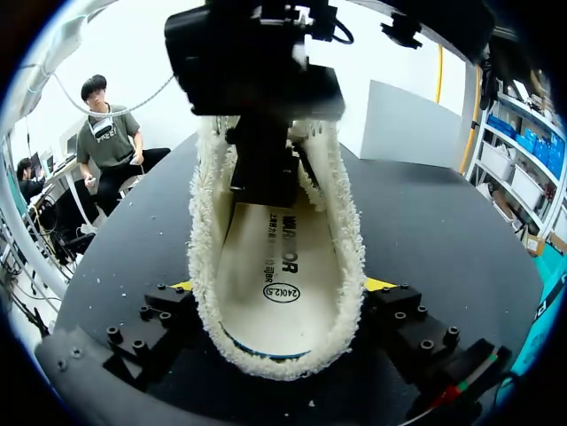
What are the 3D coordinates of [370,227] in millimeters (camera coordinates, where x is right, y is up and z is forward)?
(81, -16, 163)

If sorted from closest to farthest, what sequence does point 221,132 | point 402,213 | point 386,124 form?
point 221,132
point 402,213
point 386,124

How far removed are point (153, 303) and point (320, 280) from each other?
8.3cm

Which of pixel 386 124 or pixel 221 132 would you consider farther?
pixel 386 124

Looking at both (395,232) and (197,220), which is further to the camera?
(395,232)

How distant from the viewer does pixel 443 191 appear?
22.5 cm

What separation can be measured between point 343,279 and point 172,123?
1.735 metres

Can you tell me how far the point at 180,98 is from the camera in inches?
45.47

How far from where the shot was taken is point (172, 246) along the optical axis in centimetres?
13.9

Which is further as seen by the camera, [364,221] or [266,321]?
[364,221]

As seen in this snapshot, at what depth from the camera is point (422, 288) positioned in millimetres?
105

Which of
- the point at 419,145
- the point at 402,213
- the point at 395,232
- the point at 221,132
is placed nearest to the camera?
the point at 221,132

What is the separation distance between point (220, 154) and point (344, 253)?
0.077m

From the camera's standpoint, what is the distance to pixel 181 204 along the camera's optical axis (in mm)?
187

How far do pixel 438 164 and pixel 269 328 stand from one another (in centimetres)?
46.6

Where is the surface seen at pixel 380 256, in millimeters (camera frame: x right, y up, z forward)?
(77, -37, 134)

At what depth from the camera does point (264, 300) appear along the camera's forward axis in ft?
0.256

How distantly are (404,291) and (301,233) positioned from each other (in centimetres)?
6.8

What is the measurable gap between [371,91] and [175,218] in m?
0.318

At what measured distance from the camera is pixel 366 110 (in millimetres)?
248

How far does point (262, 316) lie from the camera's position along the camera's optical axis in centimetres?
7.1

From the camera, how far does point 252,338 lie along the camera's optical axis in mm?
61

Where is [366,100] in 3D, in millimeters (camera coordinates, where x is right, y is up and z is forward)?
(130, 175, 239)
